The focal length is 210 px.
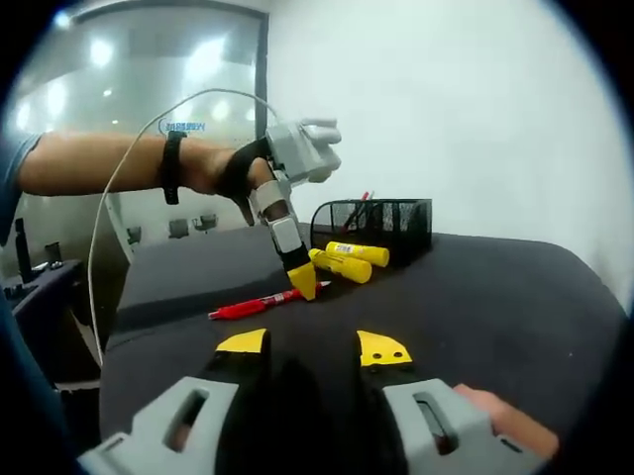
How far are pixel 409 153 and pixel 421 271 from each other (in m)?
0.412

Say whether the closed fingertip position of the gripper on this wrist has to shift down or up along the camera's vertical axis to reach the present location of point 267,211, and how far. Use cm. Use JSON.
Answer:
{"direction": "up", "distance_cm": 7.8}

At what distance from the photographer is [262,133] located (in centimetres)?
102.5

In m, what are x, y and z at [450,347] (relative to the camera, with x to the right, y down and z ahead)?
(0.101, 0.083, 0.116)

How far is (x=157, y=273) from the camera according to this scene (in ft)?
1.046

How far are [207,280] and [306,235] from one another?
1.205 ft

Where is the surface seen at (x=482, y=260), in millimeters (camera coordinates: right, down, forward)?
(285, 41, 270)

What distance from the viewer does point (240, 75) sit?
88.9 centimetres

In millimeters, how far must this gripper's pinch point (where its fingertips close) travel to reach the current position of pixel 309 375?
40

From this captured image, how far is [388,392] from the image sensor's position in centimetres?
5.5

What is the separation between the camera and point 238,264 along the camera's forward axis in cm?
36.7

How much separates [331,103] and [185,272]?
2.455 feet

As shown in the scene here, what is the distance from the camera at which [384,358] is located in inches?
3.13

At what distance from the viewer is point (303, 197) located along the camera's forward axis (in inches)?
35.80

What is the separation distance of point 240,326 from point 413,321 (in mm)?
159

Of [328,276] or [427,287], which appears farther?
[328,276]

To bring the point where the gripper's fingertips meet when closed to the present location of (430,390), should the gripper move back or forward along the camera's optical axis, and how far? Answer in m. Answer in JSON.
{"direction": "back", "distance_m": 0.077}

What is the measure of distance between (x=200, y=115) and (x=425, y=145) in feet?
3.267

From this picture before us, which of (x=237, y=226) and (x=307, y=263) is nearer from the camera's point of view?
(x=307, y=263)

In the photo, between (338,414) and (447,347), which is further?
(447,347)

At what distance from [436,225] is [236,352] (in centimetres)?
58.4

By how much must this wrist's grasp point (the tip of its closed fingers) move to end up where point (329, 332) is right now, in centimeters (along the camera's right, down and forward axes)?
(0.1, 2.5, 3.6)

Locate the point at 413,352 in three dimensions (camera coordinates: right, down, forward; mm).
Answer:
(71, 84, 123)

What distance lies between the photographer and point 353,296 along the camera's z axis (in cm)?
22.6

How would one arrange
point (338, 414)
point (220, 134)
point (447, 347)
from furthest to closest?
point (220, 134)
point (447, 347)
point (338, 414)

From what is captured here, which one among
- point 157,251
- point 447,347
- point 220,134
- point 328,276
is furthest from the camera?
point 220,134

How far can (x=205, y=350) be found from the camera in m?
0.135
